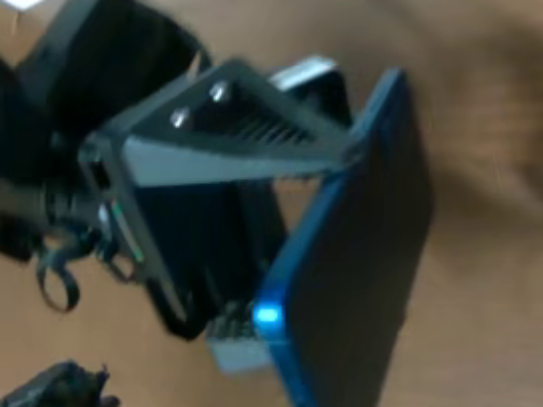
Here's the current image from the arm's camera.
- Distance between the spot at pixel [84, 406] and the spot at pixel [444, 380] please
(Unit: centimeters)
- 30.6 cm
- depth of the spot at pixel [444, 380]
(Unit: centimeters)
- 36.3 cm
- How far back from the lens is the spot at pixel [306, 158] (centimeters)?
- 21.2 cm
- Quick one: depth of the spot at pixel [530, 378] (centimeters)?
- 32.9 cm
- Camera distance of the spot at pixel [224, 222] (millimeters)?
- 281 mm
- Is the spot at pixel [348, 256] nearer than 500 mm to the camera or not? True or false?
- true
